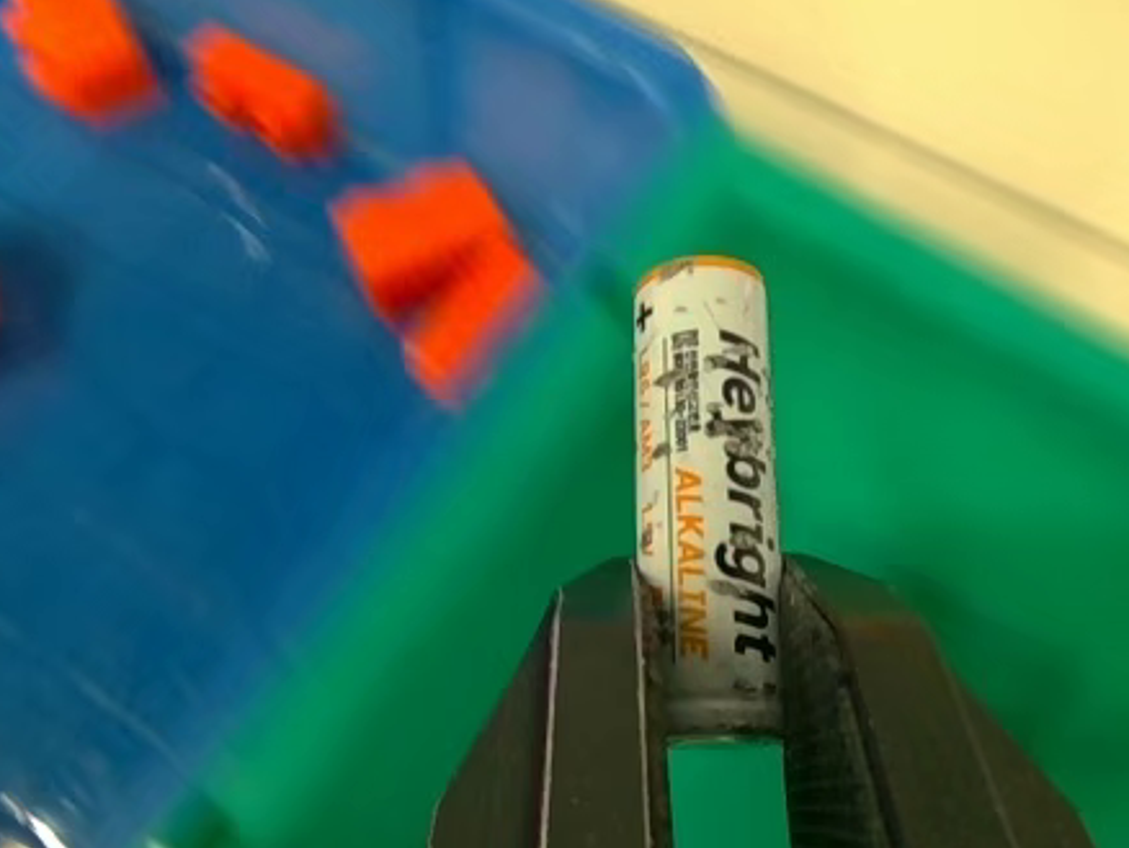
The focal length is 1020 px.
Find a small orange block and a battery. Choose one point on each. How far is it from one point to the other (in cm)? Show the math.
Small orange block: pixel (86, 60), depth ≈ 22.2 cm
Battery: pixel (710, 529), depth ≈ 9.6 cm
Offset across the image ≈ 15.7 cm
Depth offset = 22.2 - 9.6 = 12.6 cm
Total distance = √(offset across the image² + depth offset²) = √(15.7² + 12.6²) = 20.1 cm
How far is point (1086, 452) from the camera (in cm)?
14.1
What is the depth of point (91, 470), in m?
0.20
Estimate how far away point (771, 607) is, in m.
0.10
